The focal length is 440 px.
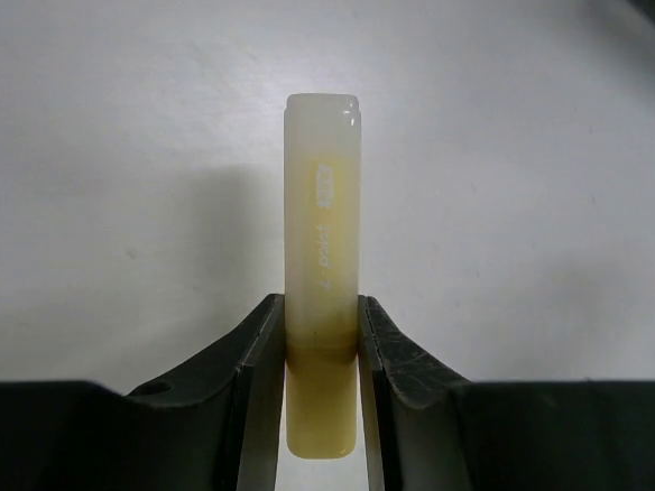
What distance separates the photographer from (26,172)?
160 millimetres

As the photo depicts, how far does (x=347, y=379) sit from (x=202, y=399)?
0.267ft

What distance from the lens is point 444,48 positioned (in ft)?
0.751

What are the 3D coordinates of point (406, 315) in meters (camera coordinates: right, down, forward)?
(0.041, 0.037, 0.227)

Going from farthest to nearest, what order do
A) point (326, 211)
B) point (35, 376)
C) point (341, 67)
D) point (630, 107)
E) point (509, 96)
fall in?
point (630, 107), point (509, 96), point (341, 67), point (35, 376), point (326, 211)

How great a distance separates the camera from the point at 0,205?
158 mm

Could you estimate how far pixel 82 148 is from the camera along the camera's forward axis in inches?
6.57

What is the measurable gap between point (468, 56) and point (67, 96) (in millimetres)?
191

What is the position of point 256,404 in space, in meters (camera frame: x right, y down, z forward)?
(-0.014, 0.031, 0.086)

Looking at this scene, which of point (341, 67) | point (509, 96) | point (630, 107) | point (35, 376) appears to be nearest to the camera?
point (35, 376)

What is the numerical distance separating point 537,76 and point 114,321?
0.258m

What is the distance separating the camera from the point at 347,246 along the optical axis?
0.136 metres

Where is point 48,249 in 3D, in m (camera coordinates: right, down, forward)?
(-0.103, 0.002, 0.164)

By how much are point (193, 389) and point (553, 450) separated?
0.057 meters

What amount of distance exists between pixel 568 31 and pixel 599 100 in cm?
4.9

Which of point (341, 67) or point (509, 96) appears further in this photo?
point (509, 96)

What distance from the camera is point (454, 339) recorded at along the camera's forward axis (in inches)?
9.48

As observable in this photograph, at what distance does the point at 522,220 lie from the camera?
0.841 ft

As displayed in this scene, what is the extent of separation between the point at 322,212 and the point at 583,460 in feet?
0.357

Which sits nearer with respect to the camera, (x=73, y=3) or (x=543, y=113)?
(x=73, y=3)

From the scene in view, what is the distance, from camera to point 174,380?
0.078 m

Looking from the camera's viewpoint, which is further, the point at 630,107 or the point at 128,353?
the point at 630,107

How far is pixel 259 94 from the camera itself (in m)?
0.192
